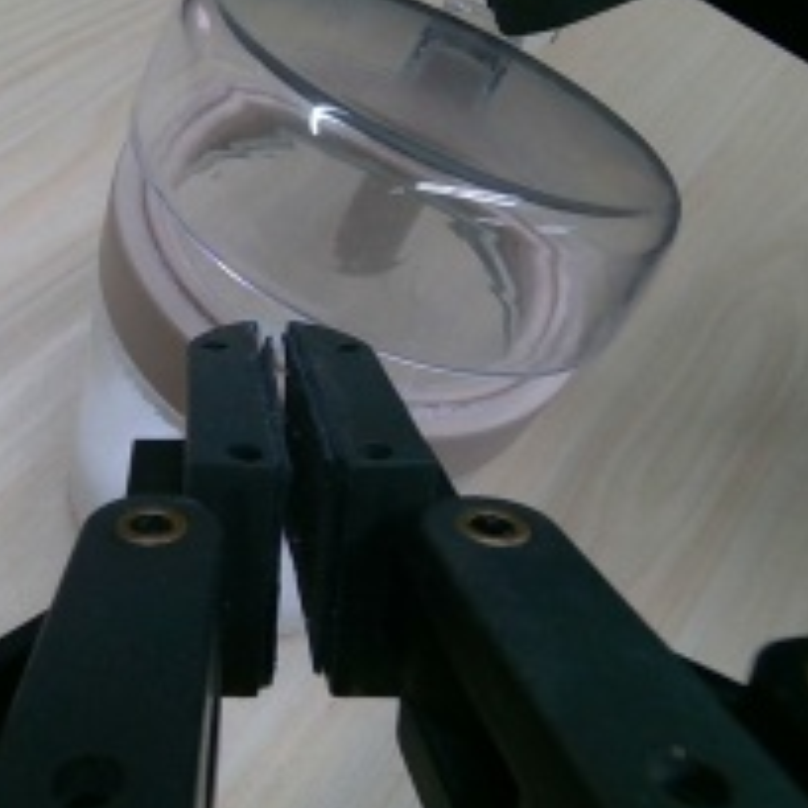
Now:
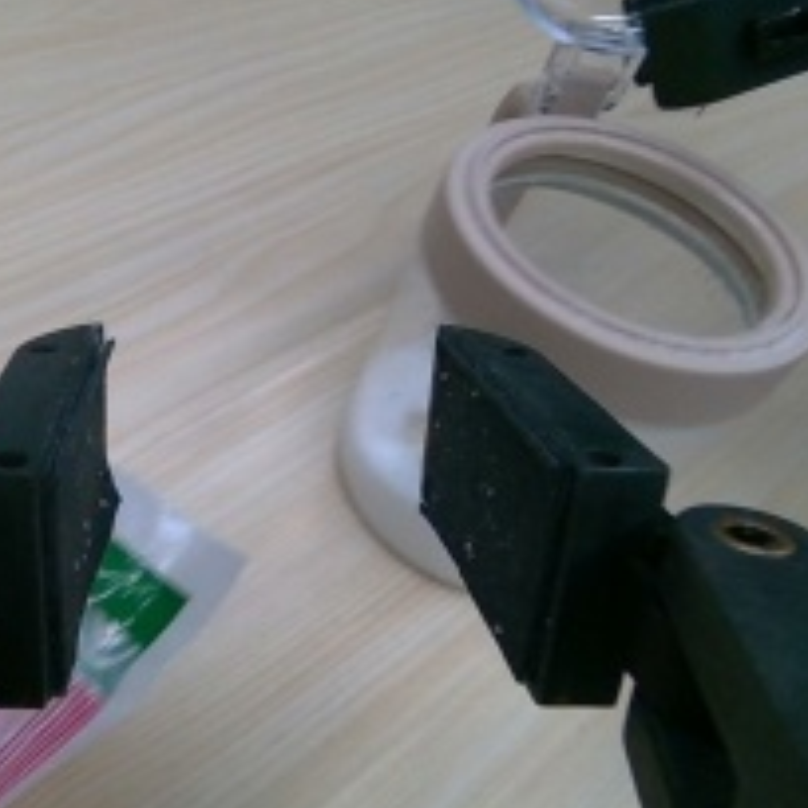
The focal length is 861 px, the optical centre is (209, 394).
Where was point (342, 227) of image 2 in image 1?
[52, 143]
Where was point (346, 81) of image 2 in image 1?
out of view
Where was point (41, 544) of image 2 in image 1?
on the gripper
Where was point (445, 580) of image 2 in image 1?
hidden
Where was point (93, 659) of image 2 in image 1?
out of view
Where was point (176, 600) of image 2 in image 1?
out of view
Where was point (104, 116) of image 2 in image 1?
out of view
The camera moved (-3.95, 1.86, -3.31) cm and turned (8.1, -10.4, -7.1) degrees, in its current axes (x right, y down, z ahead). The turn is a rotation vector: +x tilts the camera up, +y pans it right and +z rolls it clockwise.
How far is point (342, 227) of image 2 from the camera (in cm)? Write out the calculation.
In image 1: (52, 143)
Lens distortion: small
Without the rotation = (52, 143) rotated by (-8.1, 10.4, 7.1) degrees = (236, 266)
Shift in x = 236 - 342 = -106 px
Pixels from centre = 236 - 209 = 27 px
Depth = (focal length · move right - pixels from centre · move ahead) / shift = (861 · (-3.95) - 27 · (-3.31)) / (-106) = (-3400.95 - (-89.37)) / (-106) = -3311.58 / (-106) = 31.2 cm
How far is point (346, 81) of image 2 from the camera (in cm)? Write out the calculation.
In image 1: out of view, so can't triangulate
Estimated depth ≈ 37.5 cm
